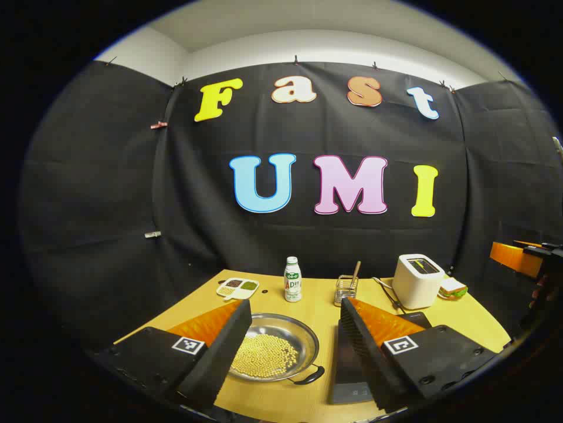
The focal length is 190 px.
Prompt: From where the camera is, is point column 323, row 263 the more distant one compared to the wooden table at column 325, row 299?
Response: Yes

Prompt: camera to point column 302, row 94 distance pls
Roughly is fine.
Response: That's 85 cm.

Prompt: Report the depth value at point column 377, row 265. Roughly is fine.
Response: 84 cm.

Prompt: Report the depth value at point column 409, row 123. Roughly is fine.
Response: 73 cm from the camera.

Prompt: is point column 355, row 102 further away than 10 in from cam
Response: Yes

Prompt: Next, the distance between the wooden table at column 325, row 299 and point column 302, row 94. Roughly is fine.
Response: Close to 114 cm.

